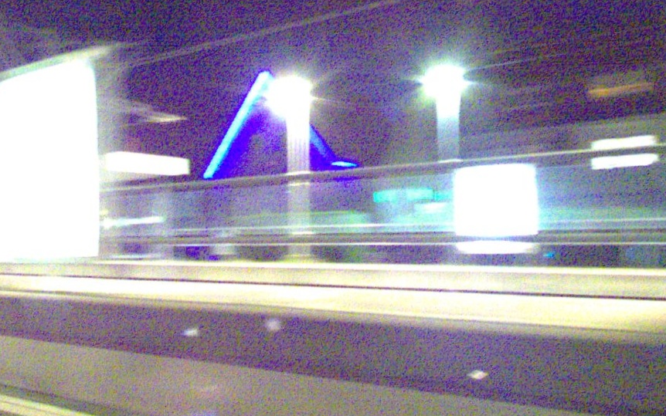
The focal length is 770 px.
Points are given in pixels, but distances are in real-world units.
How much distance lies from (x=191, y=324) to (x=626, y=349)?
295cm

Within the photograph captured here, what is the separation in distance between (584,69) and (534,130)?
11.6 feet

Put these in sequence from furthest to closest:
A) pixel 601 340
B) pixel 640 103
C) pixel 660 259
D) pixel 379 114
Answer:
pixel 379 114, pixel 640 103, pixel 660 259, pixel 601 340

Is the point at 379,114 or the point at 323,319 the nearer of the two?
the point at 323,319

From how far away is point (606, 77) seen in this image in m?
35.0

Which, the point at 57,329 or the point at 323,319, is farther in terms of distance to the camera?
the point at 57,329

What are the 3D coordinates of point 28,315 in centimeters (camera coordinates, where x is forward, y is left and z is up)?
(666, 274, -94)

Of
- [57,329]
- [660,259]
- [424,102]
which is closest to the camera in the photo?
[57,329]

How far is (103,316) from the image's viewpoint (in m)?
6.07

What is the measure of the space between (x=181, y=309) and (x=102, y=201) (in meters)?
1.60

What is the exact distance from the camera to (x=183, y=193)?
19.7ft

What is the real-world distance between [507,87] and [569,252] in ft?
58.7

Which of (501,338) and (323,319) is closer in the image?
(501,338)

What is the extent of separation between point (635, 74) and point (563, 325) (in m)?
32.9

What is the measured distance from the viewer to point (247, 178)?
5.49 metres

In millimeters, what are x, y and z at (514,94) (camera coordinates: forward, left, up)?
(37163, -8260, 5090)

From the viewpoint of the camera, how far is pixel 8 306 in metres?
6.86

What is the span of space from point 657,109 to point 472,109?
858 cm

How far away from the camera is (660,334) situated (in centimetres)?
382

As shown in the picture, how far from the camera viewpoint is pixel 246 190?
18.4 feet

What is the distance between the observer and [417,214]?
88.1 feet

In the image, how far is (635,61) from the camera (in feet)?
115

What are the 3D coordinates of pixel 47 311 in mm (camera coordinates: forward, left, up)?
(6471, 2491, -879)
